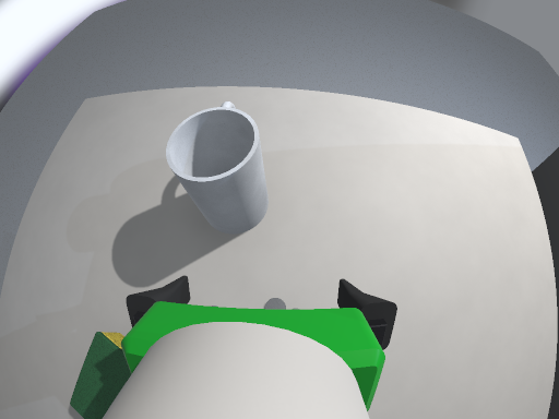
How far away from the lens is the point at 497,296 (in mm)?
200

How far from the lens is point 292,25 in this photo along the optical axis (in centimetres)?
204.8

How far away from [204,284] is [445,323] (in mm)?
233

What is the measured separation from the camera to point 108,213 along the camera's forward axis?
10.05 inches

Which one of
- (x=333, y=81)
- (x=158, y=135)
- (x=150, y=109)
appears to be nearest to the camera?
(x=158, y=135)

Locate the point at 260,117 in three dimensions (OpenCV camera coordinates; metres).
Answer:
(-0.023, -0.113, 0.304)

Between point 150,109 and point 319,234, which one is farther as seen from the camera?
point 150,109

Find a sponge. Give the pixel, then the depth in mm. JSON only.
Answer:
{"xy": [100, 376], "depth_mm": 150}

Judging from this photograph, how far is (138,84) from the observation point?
1.754 meters

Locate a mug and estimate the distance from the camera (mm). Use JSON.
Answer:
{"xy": [215, 154], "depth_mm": 227}

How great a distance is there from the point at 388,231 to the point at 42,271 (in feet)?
1.352

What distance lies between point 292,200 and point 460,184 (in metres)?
0.206

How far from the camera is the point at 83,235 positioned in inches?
9.62

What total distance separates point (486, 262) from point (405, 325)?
124 mm

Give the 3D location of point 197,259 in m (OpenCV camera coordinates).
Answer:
(-0.077, 0.047, 0.232)

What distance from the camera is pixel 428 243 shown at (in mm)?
230

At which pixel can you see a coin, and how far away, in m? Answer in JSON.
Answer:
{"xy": [275, 303], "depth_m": 0.212}

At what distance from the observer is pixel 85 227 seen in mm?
248

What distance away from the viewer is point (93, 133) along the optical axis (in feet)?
1.028

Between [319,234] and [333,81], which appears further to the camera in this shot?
[333,81]
